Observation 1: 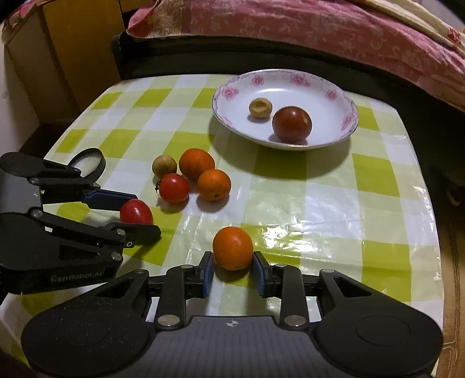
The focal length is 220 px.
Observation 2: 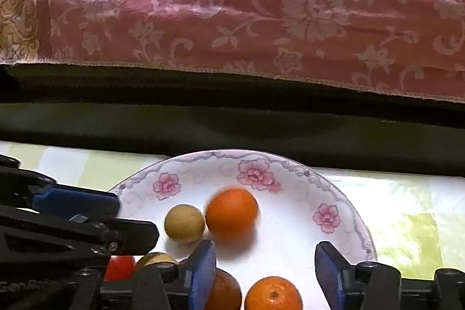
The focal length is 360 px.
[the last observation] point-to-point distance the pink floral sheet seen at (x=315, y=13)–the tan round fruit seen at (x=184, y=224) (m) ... 0.157
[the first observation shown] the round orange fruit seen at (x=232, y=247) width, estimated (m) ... 0.027
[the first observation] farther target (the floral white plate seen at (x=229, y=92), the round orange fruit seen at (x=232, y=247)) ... floral white plate
